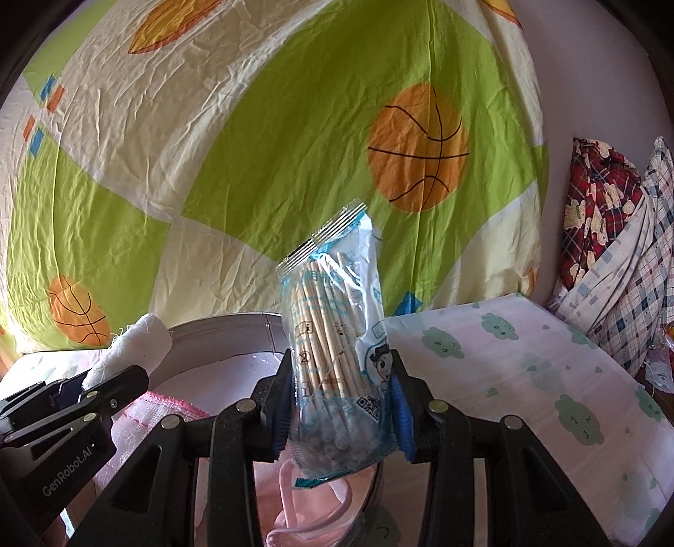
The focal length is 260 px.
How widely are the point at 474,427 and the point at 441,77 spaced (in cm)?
35.7

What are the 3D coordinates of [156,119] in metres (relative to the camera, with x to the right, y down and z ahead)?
(-0.202, -0.188, 0.184)

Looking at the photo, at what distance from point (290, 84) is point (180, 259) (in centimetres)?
24.5

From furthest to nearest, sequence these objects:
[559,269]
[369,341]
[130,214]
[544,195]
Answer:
1. [559,269]
2. [544,195]
3. [130,214]
4. [369,341]

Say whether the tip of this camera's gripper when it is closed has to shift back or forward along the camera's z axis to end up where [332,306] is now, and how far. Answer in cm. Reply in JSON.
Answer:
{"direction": "back", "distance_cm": 2.0}

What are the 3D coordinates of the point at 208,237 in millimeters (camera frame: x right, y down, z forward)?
(-157, -63, 277)

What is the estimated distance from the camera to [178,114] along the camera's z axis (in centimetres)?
19.1

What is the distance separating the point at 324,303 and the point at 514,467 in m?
0.094

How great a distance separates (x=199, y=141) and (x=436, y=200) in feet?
0.936

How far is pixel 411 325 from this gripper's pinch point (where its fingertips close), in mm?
218

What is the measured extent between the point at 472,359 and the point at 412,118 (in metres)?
0.285

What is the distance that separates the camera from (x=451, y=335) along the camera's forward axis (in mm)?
298

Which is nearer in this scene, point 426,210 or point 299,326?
point 299,326

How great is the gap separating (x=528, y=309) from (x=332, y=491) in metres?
0.368

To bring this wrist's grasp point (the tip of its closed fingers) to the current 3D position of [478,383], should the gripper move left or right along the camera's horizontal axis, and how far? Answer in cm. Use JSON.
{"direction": "right", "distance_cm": 13.6}

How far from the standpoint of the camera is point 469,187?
290 millimetres

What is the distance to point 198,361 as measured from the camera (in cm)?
26.5

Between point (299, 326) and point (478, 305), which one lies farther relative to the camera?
point (478, 305)

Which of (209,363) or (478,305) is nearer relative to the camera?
(209,363)

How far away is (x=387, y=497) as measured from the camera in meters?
0.135

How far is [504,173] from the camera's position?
0.269 m

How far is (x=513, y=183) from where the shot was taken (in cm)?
26.8

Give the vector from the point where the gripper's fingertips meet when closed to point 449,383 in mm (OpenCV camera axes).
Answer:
(106, 56, 97)

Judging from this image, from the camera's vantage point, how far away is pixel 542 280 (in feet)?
1.295

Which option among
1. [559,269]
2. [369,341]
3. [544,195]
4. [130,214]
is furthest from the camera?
[559,269]

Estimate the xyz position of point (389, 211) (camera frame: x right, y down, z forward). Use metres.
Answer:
(0.059, -0.093, 0.295)

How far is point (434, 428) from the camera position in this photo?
0.070 metres
